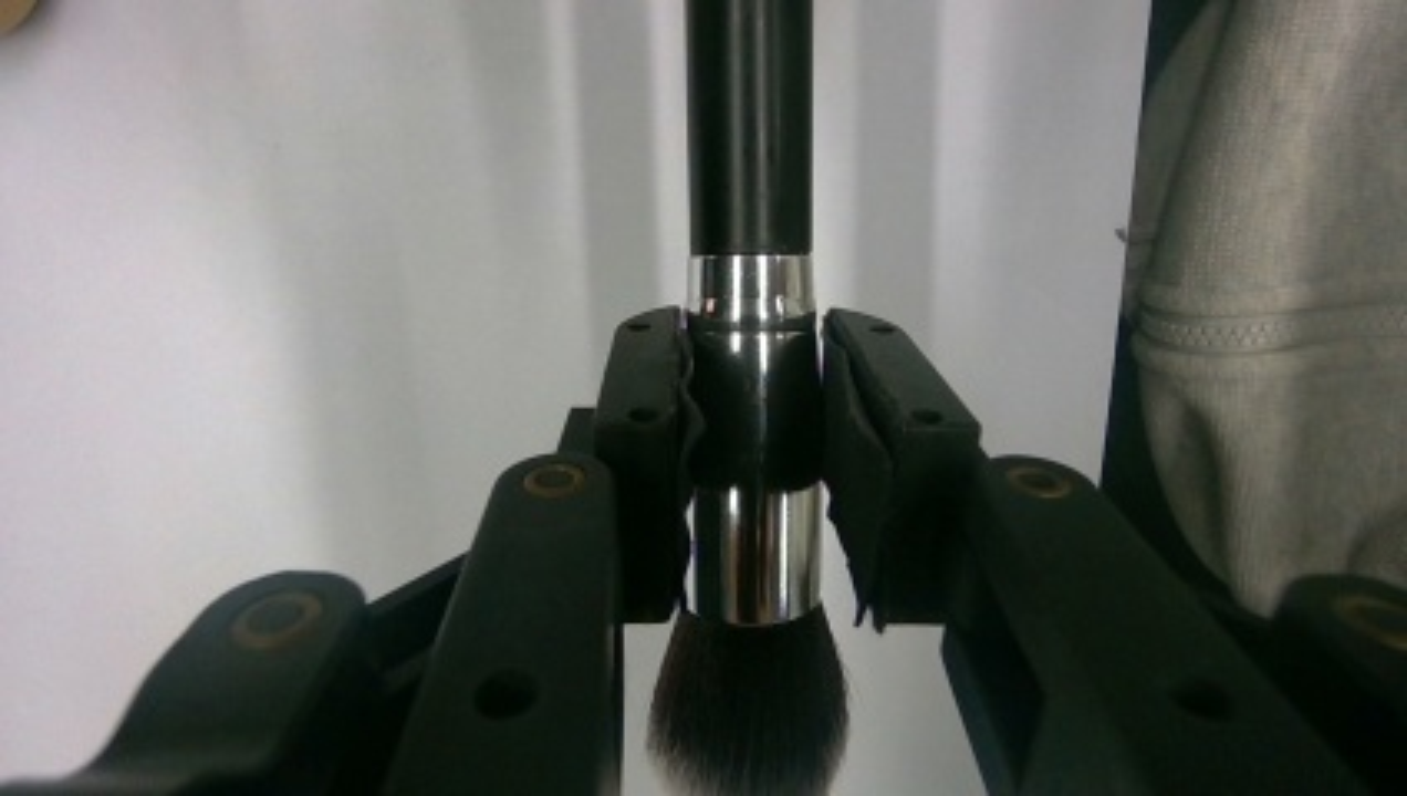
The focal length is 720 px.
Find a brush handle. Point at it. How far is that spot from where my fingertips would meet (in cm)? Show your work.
Where the fingertips would meet: pixel (767, 410), depth ~ 11.2 cm
Brush handle: pixel (748, 34), depth ~ 7.9 cm
Ahead = object depth - fingertip depth = 7.9 - 11.2 = -3.3 cm
Right of the fingertips ~ -0.5 cm
Down from the fingertips ~ -4.2 cm
Total distance = sqrt(ahead**2 + right**2 + down**2) = sqrt((-3.3)**2 + (-0.5)**2 + (-4.2)**2) = 5.4 cm
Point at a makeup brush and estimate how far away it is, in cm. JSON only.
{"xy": [748, 718], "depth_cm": 8.9}
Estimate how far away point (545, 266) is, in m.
0.18
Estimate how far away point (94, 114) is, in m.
0.17
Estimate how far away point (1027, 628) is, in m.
0.06
